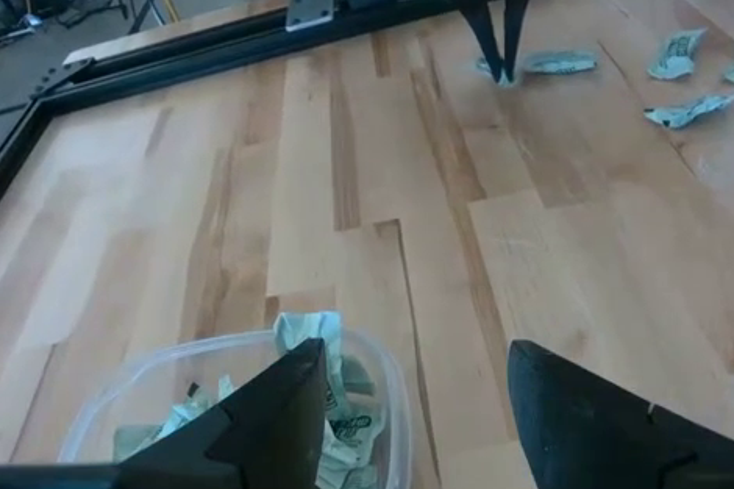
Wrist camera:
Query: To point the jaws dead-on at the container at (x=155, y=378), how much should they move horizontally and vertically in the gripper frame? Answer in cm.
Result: 13.4 to the left, 9.9 down
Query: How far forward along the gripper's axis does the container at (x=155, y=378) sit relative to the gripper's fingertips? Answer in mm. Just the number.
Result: 152
